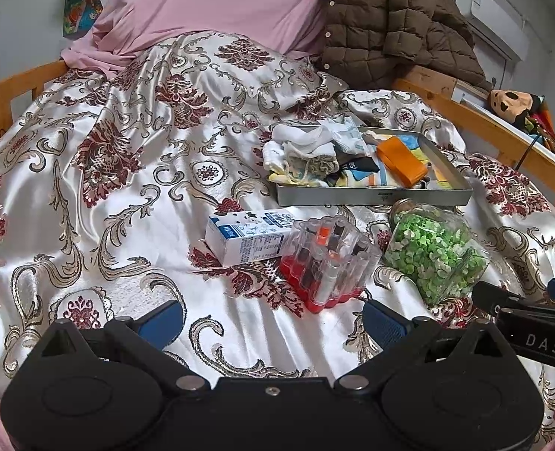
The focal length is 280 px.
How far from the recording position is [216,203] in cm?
37.9

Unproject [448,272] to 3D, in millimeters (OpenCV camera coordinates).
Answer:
(205, 54, 285)

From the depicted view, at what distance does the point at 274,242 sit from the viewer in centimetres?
32.7

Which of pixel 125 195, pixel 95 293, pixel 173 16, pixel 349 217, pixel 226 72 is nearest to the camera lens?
pixel 95 293

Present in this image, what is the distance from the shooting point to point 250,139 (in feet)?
1.97

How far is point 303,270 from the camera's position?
289 mm

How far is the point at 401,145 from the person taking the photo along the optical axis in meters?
0.45

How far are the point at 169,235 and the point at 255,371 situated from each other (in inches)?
7.31

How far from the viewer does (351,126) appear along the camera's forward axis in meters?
0.46

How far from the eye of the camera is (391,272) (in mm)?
327

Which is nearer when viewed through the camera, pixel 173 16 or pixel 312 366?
pixel 312 366

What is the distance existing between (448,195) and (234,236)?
14.67 inches

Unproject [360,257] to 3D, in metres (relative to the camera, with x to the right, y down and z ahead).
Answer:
(0.085, 0.033, 0.277)

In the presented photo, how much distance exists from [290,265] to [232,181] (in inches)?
7.16

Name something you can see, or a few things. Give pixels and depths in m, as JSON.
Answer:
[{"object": "milk carton", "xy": [247, 239], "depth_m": 0.302}, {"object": "patterned bedspread", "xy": [120, 186], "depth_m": 0.354}]

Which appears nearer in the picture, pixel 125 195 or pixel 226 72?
pixel 125 195

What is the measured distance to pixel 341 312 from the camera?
0.912 ft

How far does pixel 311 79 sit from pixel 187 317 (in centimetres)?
79.5
